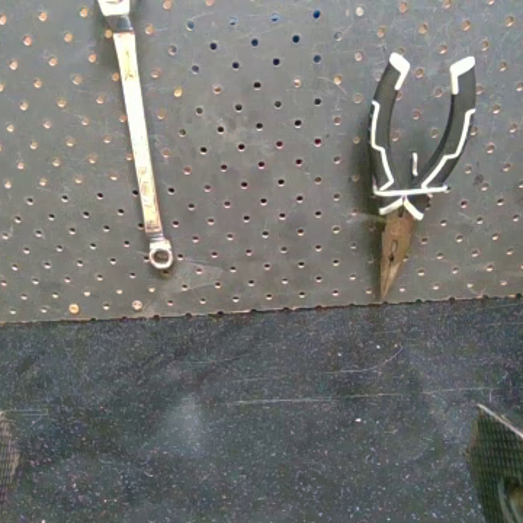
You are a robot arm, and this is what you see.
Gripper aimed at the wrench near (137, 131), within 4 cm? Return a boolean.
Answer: false
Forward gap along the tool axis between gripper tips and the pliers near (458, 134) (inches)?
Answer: 8.6 in
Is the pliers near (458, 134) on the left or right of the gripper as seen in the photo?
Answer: right
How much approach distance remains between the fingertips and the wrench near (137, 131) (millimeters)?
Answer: 246 mm
